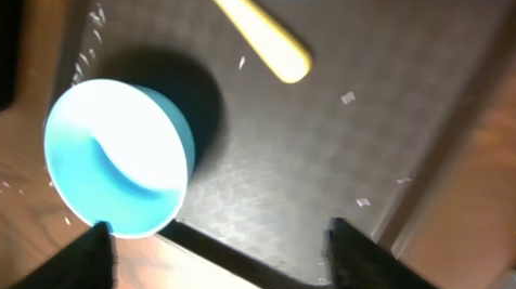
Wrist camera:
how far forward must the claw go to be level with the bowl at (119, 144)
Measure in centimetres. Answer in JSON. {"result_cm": 19.8}
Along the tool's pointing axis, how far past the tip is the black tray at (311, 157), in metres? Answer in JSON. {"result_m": 0.151}
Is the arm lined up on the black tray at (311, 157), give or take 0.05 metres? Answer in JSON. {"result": false}
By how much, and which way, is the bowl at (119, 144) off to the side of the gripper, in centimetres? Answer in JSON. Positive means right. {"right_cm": -8.3}
